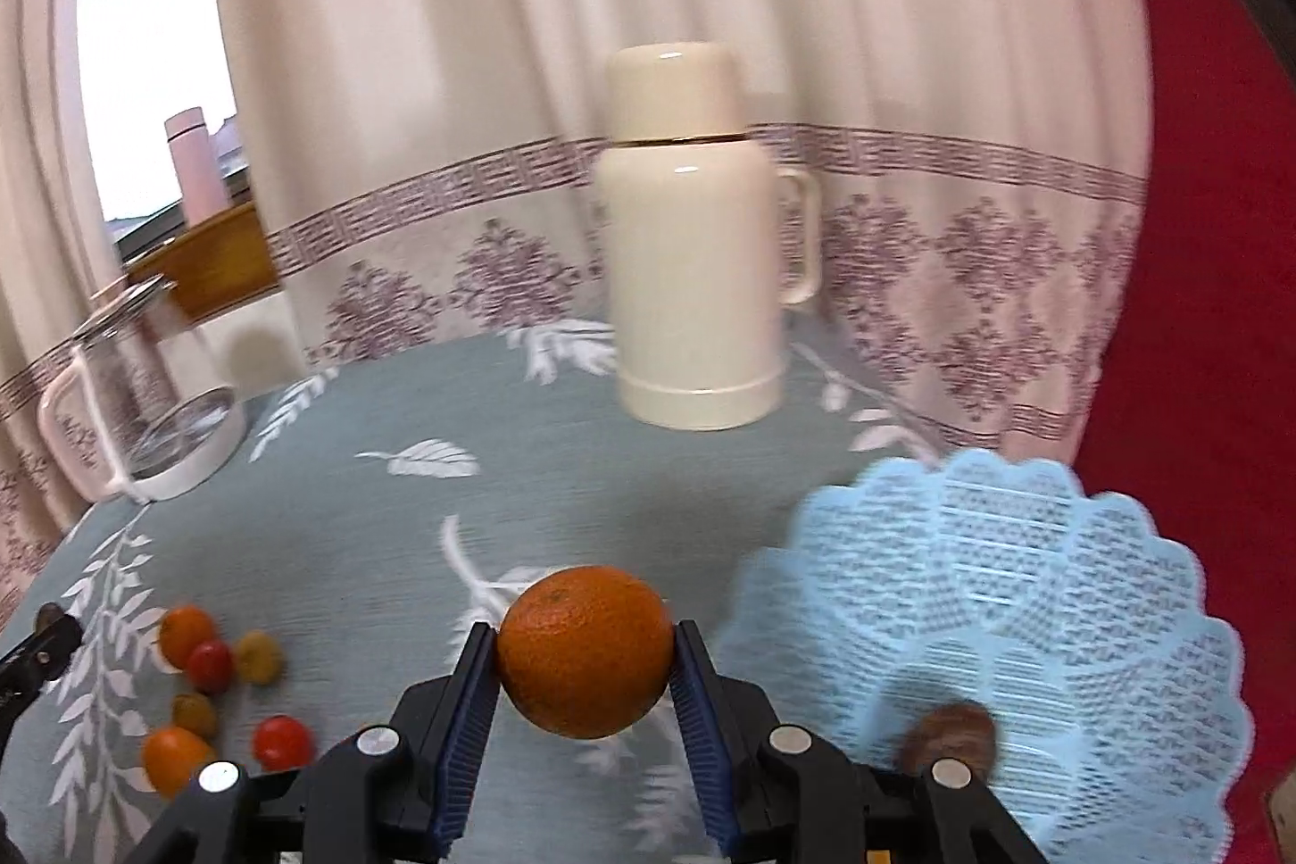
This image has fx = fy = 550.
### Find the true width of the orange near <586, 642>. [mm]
It measures about 37 mm.

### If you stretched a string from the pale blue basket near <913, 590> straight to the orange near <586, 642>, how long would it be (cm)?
That's roughly 17.5 cm.

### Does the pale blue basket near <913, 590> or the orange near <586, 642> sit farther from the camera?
The pale blue basket, I'd say.

